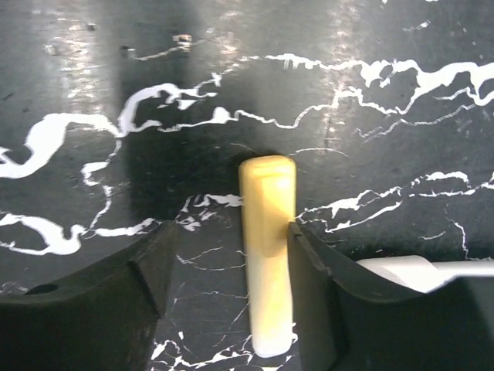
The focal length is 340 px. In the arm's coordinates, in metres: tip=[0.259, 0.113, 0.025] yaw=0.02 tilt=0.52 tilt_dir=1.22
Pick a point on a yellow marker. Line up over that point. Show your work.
Yellow marker: at (266, 171)
Spot straight below the gripper: (225, 214)
Error right in the picture: about 0.016 m
Error up in the picture: about 0.026 m
Picture right, in the arm's axes = (cos(yaw), sin(yaw)) = (cos(0.02), sin(0.02)) = (1.000, 0.020)
Picture up, in the arm's axes = (-sin(yaw), cos(yaw)) = (-0.020, 1.000)
Move = error right * picture right + error up * picture up = 0.016 * (1.000, 0.020) + 0.026 * (-0.020, 1.000) = (0.015, 0.026) m
Goal = tip + move = (0.259, 0.113) + (0.015, 0.026) = (0.274, 0.139) m
Length of the move = sqrt(0.015^2 + 0.026^2) = 0.030 m
Lined up to begin with (within 0.02 m)? 0.030 >= 0.02, so no
